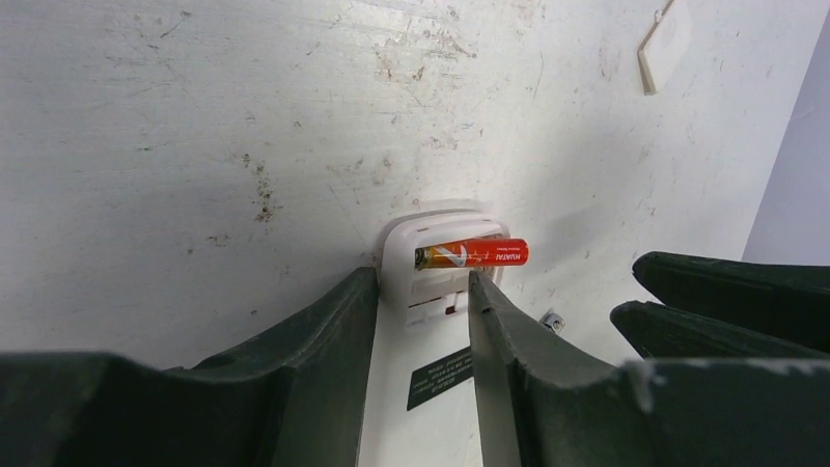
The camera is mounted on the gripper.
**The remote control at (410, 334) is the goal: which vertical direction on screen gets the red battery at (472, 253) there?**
down

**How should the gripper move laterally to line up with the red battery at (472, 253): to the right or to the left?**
right

